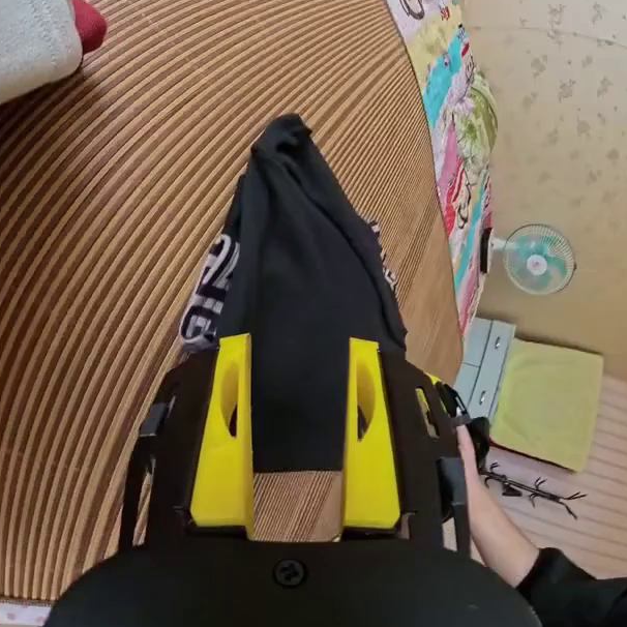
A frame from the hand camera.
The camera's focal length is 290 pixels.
Question: Guess how far the surface at (460,193) is from the lens.
Answer: Somewhere near 80.9 cm.

Question: Please tell me the depth of the surface at (518,184) as seen from the camera.
Answer: Depth: 110.4 cm.

Question: What's the depth to the surface at (562,354)?
Answer: The surface at (562,354) sits about 166.9 cm away.

